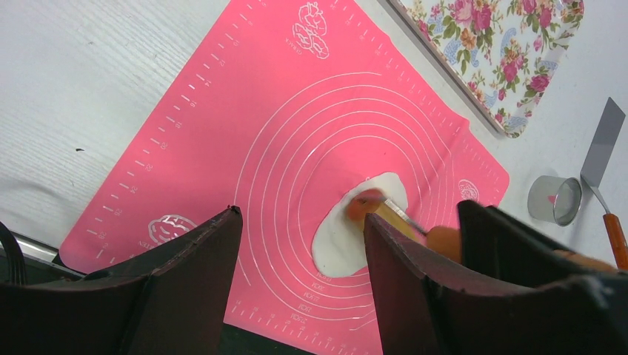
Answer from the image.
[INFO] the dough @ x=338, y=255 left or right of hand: right
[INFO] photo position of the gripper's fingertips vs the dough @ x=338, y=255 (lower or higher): higher
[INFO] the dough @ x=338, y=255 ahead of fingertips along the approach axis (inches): 2.5
